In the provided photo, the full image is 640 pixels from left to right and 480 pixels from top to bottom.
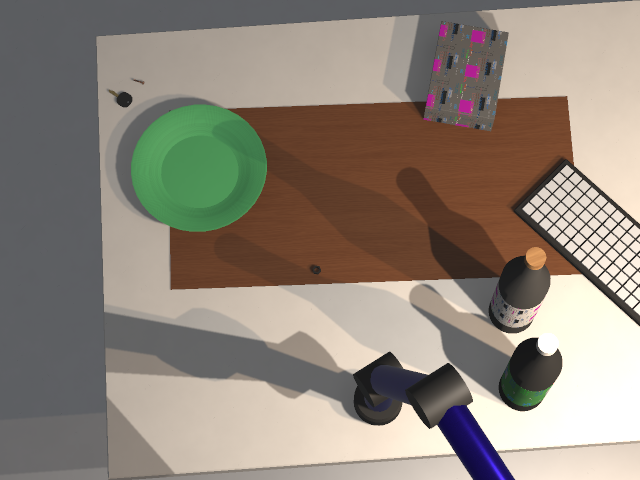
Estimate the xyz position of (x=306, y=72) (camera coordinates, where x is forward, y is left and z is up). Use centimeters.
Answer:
(260.6, 2.3, 29.1)

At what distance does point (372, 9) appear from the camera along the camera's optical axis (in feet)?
11.195

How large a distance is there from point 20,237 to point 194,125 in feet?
2.723

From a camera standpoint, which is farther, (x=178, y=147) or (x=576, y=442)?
(x=178, y=147)

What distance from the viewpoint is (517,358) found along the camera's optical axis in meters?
2.242

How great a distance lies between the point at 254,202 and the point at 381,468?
0.825 m

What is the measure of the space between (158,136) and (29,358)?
817 mm

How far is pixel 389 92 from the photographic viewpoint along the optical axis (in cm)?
259.4

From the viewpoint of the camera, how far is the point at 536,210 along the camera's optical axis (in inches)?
98.84

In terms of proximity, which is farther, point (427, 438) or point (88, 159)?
point (88, 159)

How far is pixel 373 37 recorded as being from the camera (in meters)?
2.627

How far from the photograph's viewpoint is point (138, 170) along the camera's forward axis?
2.528 meters

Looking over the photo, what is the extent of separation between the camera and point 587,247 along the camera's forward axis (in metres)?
2.487

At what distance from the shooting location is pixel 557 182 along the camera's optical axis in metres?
2.523

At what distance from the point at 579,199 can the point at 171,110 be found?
0.713m

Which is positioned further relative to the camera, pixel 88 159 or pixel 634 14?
pixel 88 159

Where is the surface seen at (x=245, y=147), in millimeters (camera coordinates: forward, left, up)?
(2549, 127, 157)
